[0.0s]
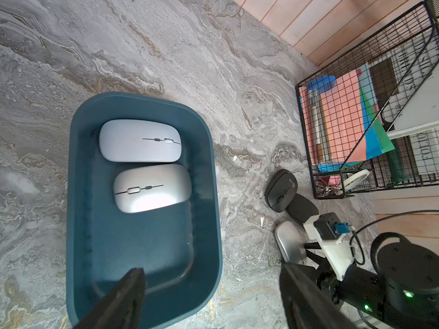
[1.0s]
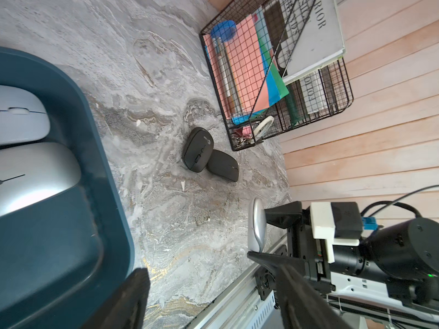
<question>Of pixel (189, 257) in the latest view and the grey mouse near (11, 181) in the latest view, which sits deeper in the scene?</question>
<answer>pixel (189, 257) in the latest view</answer>
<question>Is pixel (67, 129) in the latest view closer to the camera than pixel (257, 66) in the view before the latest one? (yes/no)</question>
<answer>yes</answer>
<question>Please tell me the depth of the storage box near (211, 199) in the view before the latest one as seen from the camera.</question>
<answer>10in</answer>
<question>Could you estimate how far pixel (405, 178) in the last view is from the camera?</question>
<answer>23in</answer>
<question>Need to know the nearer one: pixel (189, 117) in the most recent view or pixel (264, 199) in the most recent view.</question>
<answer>pixel (189, 117) in the most recent view</answer>
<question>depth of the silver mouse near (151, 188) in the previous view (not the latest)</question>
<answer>10in</answer>
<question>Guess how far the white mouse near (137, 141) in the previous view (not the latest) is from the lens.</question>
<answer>10in</answer>
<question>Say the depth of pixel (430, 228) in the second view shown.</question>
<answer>8in</answer>
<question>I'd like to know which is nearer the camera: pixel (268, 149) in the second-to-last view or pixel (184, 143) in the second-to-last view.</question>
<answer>pixel (184, 143) in the second-to-last view</answer>
